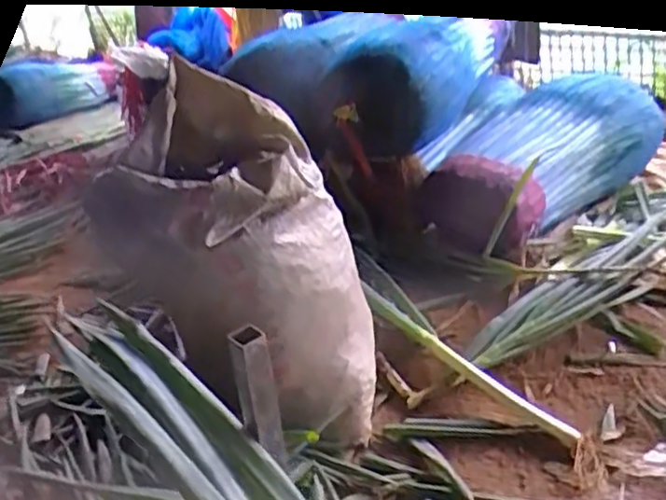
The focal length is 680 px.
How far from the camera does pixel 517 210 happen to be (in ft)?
4.902

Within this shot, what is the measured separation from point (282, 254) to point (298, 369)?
196mm

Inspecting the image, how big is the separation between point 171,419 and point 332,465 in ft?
1.627

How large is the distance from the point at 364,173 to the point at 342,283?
53.5 centimetres

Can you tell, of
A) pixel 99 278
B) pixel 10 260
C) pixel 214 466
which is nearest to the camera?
pixel 214 466

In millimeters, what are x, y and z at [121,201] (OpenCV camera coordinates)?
(-320, -74, 1032)

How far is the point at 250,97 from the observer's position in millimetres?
1203

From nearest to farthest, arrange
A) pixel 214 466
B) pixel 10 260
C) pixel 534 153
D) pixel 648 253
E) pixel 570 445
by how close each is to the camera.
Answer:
pixel 214 466 < pixel 570 445 < pixel 648 253 < pixel 534 153 < pixel 10 260

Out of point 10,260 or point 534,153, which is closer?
point 534,153

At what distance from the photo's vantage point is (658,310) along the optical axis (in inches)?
49.93

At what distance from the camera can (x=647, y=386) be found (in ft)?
3.613

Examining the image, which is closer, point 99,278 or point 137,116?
point 99,278

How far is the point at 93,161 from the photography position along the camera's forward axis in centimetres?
248.6

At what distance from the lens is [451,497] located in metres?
0.982

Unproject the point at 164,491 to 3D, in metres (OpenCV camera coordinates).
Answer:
(-0.186, 0.266, 0.751)

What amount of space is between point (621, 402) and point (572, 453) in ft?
0.416

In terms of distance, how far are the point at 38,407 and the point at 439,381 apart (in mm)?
759

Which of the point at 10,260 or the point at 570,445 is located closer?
the point at 570,445

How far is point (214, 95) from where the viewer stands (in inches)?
49.03

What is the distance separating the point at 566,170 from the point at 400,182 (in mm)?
391

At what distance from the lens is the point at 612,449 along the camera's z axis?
3.307 feet

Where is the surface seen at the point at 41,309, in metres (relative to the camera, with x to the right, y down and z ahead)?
(-0.684, 0.139, 1.597)

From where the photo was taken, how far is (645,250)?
49.24 inches
